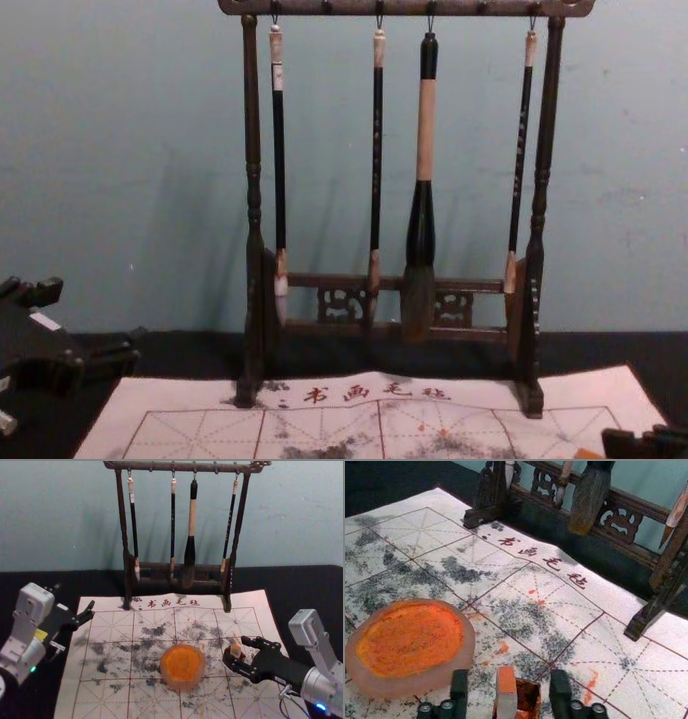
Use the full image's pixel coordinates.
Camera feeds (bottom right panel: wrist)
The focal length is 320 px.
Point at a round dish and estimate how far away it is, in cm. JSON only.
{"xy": [382, 689], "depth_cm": 23.1}
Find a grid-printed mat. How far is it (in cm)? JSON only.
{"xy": [671, 675], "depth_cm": 27.0}
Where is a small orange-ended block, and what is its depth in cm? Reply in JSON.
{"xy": [505, 695], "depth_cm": 14.7}
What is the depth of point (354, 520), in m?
0.430
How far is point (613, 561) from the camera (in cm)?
40.1
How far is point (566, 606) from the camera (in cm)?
31.9
